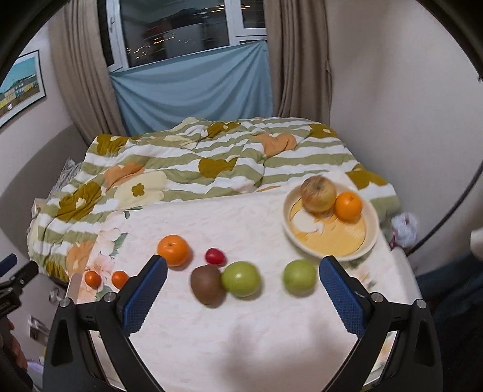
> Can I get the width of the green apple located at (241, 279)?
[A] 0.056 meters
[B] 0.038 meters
[A]
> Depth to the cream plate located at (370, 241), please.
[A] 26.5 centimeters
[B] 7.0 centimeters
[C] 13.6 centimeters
[A]
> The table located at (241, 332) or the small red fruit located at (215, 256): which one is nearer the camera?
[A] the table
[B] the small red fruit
[A]
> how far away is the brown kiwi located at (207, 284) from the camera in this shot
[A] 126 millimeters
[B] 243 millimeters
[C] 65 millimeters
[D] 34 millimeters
[B]
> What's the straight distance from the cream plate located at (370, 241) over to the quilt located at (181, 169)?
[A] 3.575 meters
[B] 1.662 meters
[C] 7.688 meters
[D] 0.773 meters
[D]
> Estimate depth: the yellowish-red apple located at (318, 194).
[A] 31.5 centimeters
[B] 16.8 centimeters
[A]
